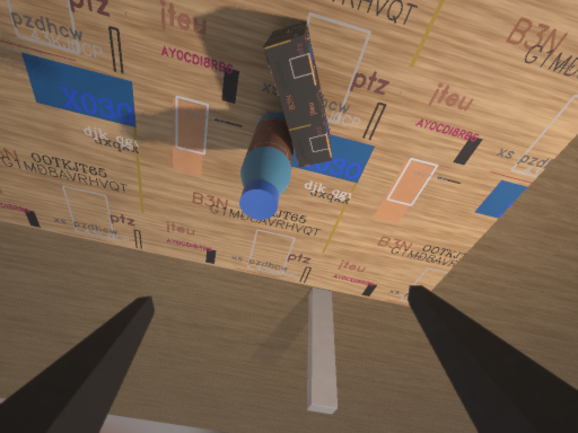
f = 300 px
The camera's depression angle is 50°.
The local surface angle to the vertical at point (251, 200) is 90°.
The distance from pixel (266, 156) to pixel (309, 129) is 46 millimeters.
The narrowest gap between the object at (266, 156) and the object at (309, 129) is 4 millimeters.
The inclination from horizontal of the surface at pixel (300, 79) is 0°.
